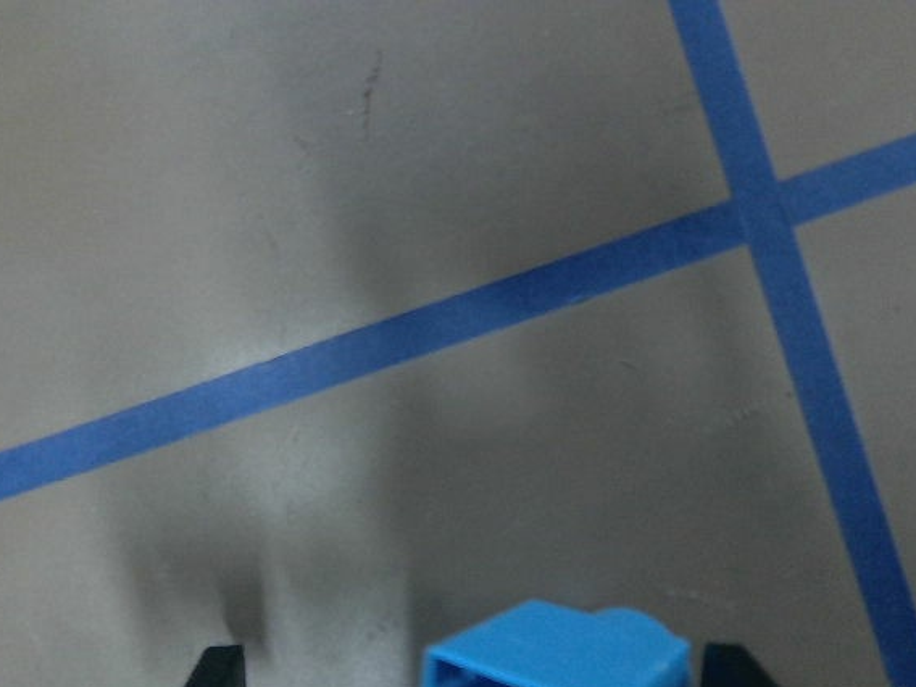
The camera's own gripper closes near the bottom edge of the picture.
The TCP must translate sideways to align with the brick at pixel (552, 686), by 1.1 cm to the right.
